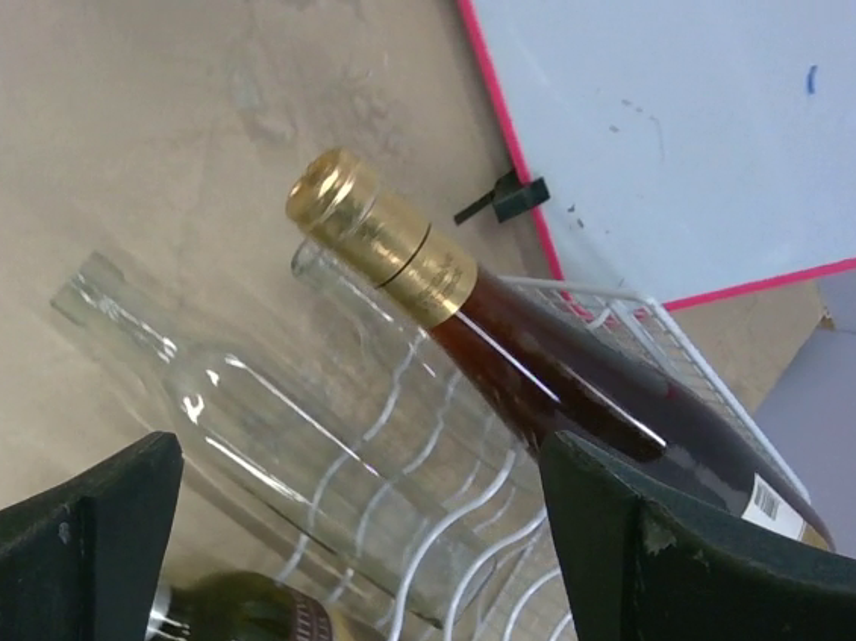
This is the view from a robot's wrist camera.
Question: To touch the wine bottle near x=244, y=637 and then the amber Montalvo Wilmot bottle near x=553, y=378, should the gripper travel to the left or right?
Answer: right

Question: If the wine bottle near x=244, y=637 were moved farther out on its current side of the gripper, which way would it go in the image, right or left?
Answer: left

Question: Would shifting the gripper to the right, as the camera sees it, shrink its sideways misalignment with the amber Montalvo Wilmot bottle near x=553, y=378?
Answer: yes

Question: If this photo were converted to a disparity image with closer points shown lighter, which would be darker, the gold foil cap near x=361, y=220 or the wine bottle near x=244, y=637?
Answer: the wine bottle

